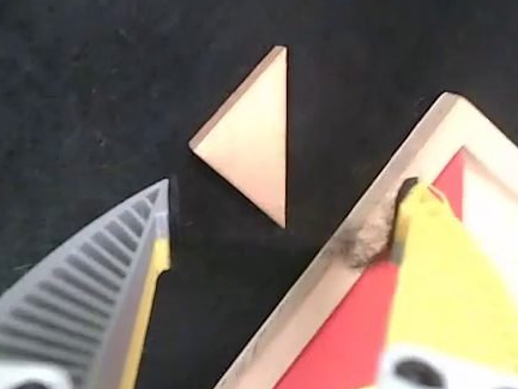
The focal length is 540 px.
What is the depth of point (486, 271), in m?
0.101
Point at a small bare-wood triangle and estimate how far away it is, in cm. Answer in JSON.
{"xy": [248, 139], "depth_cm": 14.6}
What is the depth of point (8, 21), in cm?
12.8
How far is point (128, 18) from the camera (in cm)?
13.4
